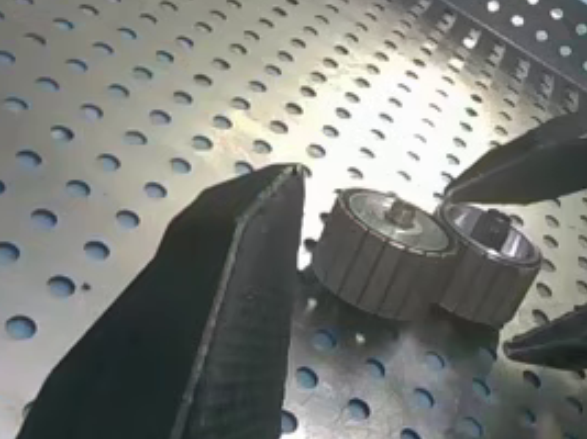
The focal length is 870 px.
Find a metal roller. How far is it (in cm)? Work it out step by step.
Position in the image: (385, 257)
Edge pixels: (323, 228), (445, 284)
Size in the image = sqrt((445 - 323)^2 + (284 - 228)^2) = 134 px
Physical size: about 3.6 cm
Distance = focal length * physical size / size in the image = 870 * 3.6 / 134 = 23.4 cm
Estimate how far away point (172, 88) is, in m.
0.27
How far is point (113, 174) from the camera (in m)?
0.23
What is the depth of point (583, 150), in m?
0.26
